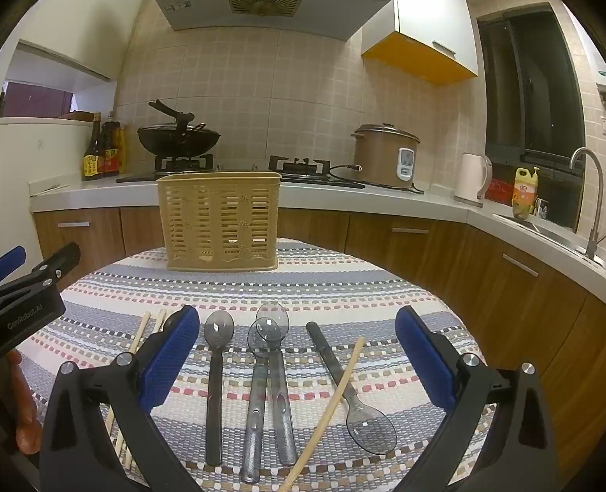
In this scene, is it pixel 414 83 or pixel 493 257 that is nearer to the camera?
pixel 493 257

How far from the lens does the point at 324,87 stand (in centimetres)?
97.7

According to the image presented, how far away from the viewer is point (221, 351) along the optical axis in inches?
8.30

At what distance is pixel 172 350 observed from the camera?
79 mm

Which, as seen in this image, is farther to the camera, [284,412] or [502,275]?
[502,275]

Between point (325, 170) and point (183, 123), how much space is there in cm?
52.7

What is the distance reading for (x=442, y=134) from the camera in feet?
3.652

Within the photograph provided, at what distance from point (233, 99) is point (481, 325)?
1.346 m

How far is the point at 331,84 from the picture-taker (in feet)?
3.202

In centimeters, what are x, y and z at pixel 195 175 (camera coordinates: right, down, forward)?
(-17.8, -11.6, 35.5)

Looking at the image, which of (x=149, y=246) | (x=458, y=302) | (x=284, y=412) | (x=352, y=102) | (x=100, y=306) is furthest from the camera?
(x=352, y=102)

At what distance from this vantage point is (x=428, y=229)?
2.228ft

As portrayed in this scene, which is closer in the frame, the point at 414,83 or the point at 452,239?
the point at 452,239

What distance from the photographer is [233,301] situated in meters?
0.291

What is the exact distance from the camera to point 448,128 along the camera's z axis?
3.477 ft

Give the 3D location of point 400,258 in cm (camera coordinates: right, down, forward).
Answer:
(30.2, 3.9, 69.9)

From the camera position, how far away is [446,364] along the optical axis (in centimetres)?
6.5

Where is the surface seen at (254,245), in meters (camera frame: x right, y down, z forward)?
(-0.074, -0.001, 0.358)

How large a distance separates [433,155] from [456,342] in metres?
1.339

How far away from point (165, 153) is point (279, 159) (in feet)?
1.324

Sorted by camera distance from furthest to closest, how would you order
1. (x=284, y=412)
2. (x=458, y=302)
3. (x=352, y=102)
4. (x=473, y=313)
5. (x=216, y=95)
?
(x=352, y=102), (x=216, y=95), (x=458, y=302), (x=473, y=313), (x=284, y=412)

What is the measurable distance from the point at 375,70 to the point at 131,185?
1.237 meters

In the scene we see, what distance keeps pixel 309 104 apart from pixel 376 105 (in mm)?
365
